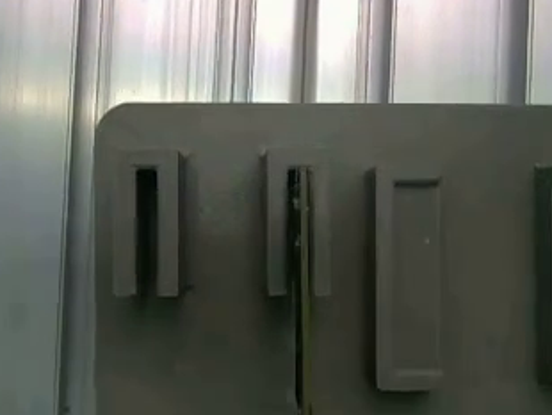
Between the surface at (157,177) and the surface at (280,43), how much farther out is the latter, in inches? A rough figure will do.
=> 1 inch.
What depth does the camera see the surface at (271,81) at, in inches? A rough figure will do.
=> 8 inches.
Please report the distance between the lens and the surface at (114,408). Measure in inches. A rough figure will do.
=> 7 inches.
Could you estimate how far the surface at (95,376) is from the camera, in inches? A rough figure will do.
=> 7 inches.
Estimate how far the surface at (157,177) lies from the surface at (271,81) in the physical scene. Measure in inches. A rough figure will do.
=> 2 inches.
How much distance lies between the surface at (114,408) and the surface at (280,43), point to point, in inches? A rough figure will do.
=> 4 inches.
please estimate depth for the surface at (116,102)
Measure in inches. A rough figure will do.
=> 8 inches.
